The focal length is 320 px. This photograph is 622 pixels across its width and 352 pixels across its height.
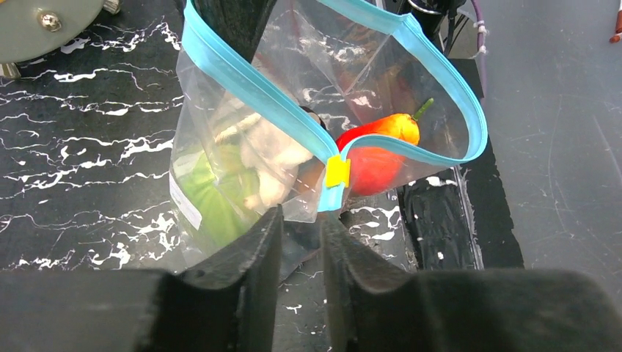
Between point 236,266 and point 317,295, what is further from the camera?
point 317,295

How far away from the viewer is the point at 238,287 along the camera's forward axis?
0.066m

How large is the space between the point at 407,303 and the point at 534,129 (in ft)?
1.590

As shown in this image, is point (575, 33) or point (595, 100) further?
point (575, 33)

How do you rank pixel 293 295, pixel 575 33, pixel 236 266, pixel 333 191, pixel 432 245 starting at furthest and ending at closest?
pixel 575 33 → pixel 432 245 → pixel 293 295 → pixel 333 191 → pixel 236 266

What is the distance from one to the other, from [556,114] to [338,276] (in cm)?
49.0

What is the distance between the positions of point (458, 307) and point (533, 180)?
45.0cm

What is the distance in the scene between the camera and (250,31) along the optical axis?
0.111 m

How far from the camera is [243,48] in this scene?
112 millimetres

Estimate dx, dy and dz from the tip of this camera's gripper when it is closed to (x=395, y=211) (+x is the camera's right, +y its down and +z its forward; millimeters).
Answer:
(107, 19, 221)

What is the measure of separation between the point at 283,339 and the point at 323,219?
0.788 feet

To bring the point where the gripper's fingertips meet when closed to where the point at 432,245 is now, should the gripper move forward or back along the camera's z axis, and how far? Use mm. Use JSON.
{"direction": "forward", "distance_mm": 213}

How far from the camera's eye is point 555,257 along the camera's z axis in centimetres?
36.2

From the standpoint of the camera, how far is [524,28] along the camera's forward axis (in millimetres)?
471

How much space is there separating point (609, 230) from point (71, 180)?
641mm

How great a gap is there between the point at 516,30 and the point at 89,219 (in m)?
0.630

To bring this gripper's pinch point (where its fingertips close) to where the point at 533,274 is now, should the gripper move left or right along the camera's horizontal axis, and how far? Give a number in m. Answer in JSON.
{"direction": "right", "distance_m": 0.027}

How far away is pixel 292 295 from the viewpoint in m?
0.337

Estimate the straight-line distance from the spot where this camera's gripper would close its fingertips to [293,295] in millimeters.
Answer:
215

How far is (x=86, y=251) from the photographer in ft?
1.118

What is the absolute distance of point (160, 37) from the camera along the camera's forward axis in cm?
43.4

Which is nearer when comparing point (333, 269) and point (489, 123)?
point (333, 269)

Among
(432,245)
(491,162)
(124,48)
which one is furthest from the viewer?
(124,48)

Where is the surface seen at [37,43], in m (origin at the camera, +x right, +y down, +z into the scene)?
(-0.322, -0.162, 0.375)

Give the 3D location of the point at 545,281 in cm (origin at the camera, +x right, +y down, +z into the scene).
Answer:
(2.6, 1.1, 3.3)

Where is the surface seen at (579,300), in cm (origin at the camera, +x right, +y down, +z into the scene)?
(2.8, 1.2, 3.2)

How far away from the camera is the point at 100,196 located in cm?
36.1
